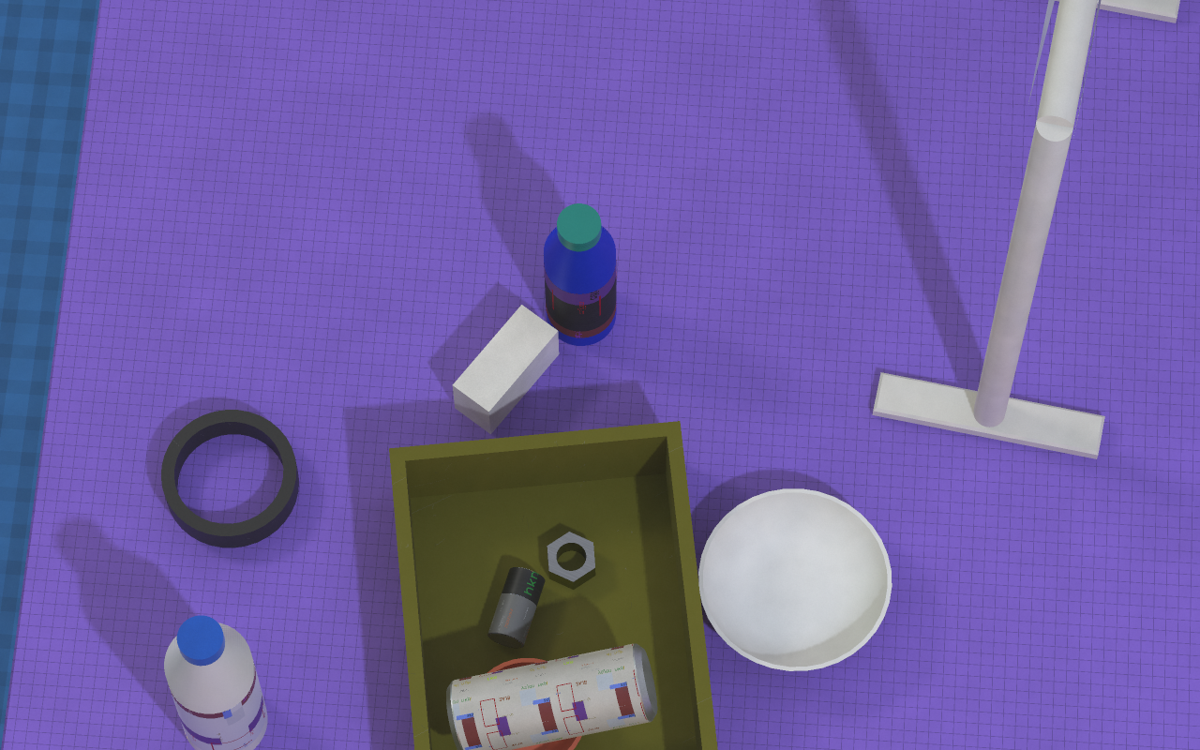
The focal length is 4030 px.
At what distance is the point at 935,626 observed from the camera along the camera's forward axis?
2.778 meters

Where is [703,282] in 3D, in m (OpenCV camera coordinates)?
(0.074, -0.066, 2.877)

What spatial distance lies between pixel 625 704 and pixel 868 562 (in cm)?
22.5

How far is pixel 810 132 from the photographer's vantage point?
9.585ft

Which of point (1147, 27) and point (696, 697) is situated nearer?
point (696, 697)

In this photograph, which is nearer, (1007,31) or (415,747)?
(415,747)

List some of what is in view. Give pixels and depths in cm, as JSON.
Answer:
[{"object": "block", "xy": [505, 369], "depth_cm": 280.6}, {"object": "nut", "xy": [566, 546], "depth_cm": 278.7}]

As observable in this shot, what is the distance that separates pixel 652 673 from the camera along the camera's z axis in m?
2.697

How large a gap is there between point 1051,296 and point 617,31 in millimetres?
375

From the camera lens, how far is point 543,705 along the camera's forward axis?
2.659 meters

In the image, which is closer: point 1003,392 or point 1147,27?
point 1003,392

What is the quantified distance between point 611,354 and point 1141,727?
45.5cm

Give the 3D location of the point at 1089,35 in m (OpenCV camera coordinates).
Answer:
(0.294, -0.204, 2.415)

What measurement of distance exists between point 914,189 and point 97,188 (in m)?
0.589

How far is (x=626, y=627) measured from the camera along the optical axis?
109.29 inches

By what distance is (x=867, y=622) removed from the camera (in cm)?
275.7

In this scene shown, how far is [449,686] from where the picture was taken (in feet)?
8.804

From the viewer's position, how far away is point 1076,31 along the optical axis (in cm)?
240.7
